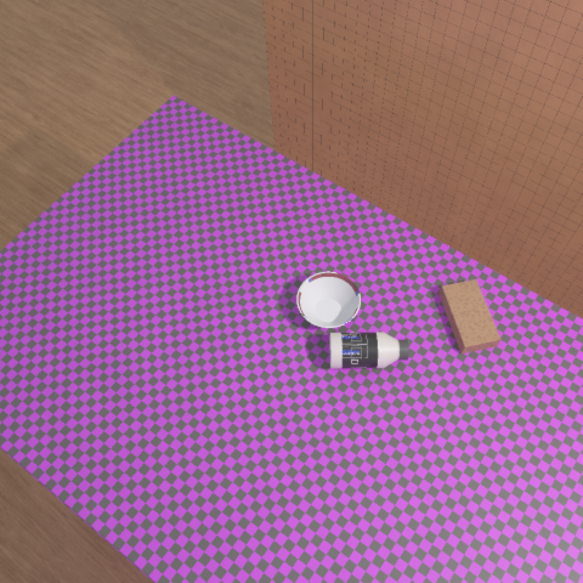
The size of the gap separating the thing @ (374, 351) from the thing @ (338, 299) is 0.007 m.
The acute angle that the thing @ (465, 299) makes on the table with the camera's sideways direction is 78 degrees.
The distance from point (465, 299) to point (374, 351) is 0.173 m.
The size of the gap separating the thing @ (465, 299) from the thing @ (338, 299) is 0.128 m.
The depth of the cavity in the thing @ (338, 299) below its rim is 0.036 m.
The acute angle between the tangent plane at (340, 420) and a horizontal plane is 0 degrees.
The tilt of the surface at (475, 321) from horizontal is 0 degrees.
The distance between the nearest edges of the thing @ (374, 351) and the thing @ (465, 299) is 0.079 m.
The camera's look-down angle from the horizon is 61 degrees.
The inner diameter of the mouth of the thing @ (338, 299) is 0.091 m.
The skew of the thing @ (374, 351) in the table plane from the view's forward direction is 87 degrees.
